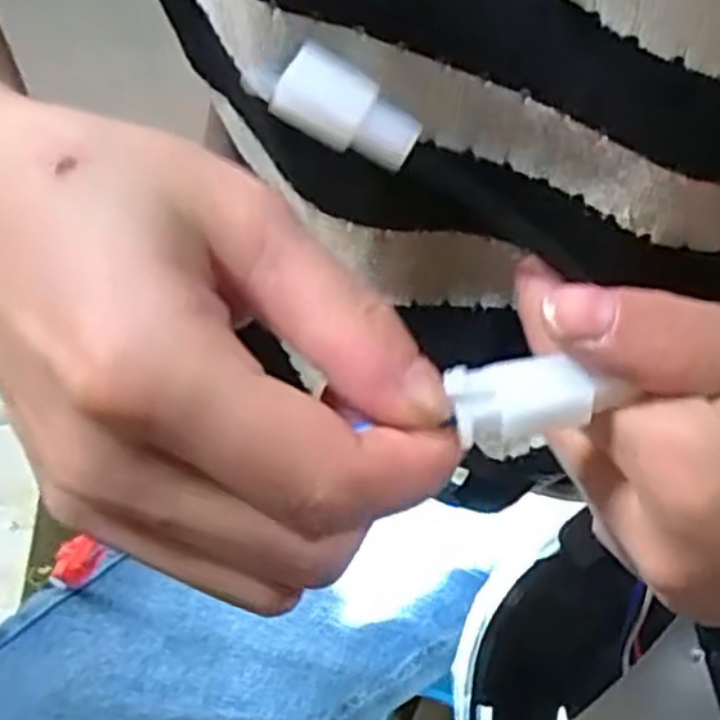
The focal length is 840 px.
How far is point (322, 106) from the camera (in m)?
0.175
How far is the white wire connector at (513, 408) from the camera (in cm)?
15.8
